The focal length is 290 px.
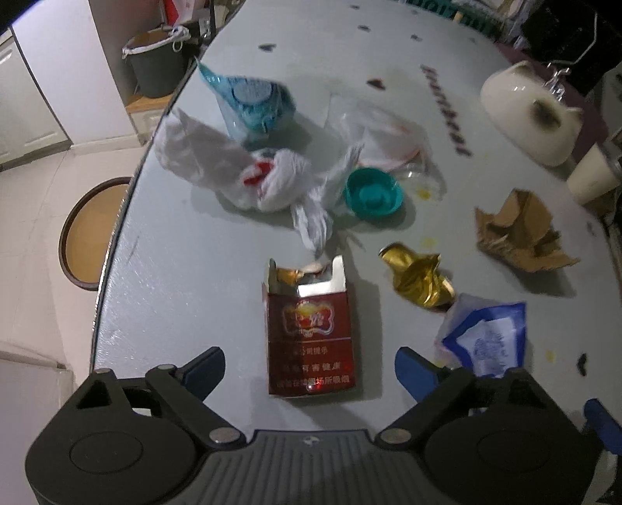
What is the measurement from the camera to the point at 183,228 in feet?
0.706

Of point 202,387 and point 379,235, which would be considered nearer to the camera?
point 202,387

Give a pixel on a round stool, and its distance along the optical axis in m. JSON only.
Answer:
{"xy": [93, 233], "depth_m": 0.525}

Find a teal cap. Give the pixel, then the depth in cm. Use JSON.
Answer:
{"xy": [373, 190], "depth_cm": 24.1}

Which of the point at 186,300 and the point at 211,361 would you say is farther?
the point at 186,300

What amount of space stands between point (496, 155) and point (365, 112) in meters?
0.208

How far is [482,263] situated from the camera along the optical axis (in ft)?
0.789

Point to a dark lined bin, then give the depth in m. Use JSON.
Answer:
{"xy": [155, 62], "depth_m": 0.735}

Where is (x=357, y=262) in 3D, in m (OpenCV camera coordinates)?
(0.037, -0.016, 0.224)

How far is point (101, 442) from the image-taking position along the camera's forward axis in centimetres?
4.7

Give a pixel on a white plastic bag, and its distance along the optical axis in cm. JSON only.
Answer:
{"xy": [233, 167], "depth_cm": 18.7}

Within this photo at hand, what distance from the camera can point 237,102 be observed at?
19.6 cm

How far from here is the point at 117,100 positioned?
0.825 meters

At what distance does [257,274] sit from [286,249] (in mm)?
30

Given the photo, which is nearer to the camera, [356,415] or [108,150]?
[356,415]

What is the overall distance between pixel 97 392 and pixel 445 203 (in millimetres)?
299

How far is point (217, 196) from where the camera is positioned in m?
0.228

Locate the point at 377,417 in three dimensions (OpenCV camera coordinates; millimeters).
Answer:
(48, 96, 188)

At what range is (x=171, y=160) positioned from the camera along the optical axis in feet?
0.564

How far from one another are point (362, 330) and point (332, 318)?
0.178 feet

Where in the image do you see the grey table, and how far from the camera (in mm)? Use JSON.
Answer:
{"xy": [187, 272], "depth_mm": 205}

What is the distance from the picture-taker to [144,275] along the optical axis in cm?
19.9

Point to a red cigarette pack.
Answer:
[308, 329]
